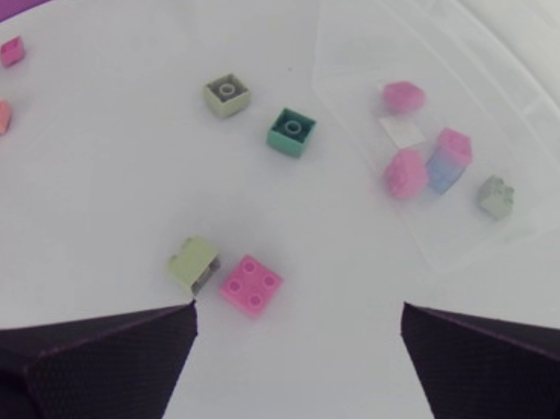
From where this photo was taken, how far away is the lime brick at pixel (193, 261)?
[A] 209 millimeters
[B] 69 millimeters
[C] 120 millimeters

A

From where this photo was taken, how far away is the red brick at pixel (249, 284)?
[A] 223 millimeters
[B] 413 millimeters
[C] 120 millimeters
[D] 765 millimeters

A

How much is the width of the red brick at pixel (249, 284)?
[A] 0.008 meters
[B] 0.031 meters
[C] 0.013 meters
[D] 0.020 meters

B

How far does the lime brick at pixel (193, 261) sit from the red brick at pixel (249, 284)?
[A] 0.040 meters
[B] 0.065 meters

A

